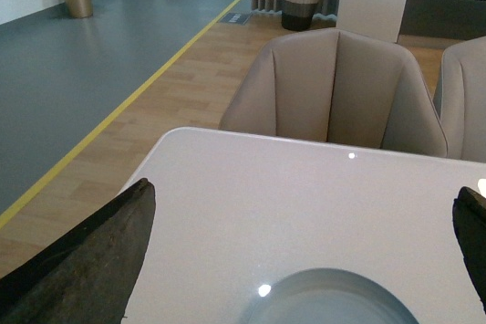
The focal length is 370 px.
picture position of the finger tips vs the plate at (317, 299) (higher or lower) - Higher
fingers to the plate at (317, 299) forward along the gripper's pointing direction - 18.9 cm
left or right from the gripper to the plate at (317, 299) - Right
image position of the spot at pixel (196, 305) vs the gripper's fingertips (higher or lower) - Lower
